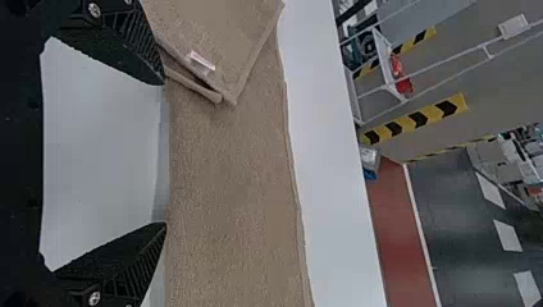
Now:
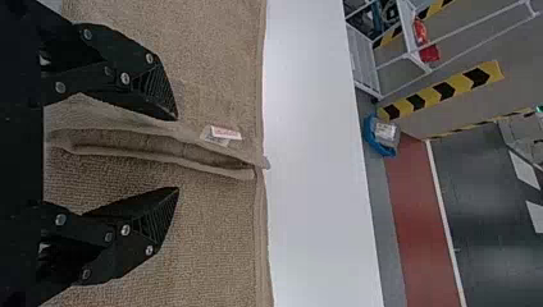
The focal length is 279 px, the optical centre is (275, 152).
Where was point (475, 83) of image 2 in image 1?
[445, 113]
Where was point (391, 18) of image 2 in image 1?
[368, 52]
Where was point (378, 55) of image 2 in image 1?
[358, 85]
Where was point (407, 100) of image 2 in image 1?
[386, 126]
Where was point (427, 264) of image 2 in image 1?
[408, 282]
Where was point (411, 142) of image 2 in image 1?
[390, 166]
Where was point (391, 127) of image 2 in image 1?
[372, 151]
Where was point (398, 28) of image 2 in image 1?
[376, 61]
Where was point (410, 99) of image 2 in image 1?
[388, 125]
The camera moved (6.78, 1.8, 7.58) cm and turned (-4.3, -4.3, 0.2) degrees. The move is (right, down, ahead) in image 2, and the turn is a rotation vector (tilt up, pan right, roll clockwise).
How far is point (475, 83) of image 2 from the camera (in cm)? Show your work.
Match in image 1: (445, 113)
Lens distortion: small
With the camera's turn undone = (445, 113) rotated by (4.3, 4.3, -0.2) degrees = (478, 88)
Disparity in y = 88 - 83 = 5 px, too small to triangulate
Estimated depth: about 170.6 cm
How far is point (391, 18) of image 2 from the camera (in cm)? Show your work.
Match in image 1: (368, 52)
Lens distortion: small
With the camera's turn undone = (368, 52) rotated by (4.3, 4.3, -0.2) degrees = (395, 24)
Disparity in y = 24 - 18 = 6 px, too small to triangulate
Estimated depth: about 229.6 cm
